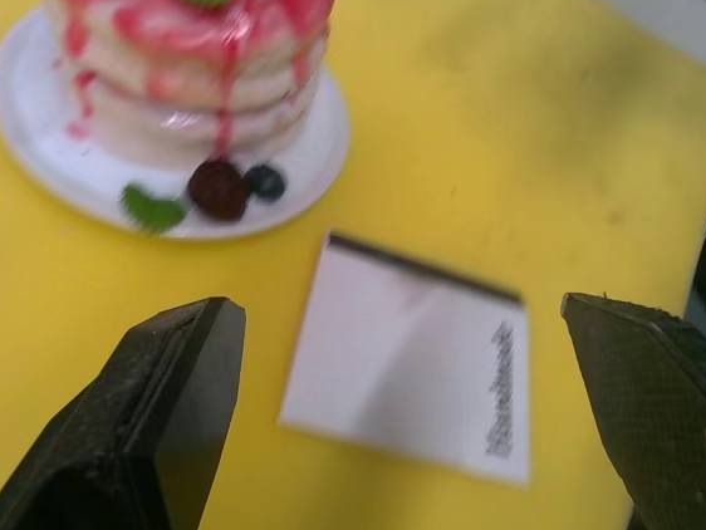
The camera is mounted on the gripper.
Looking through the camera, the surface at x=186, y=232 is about 16.9 centimetres away.
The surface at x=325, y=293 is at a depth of 18.0 centimetres.
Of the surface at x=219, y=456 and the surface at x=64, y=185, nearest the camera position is the surface at x=219, y=456.
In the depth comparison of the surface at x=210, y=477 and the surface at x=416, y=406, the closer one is the surface at x=210, y=477.
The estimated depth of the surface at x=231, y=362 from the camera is 8.7 centimetres.
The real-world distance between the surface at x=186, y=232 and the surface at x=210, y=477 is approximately 11.0 centimetres.
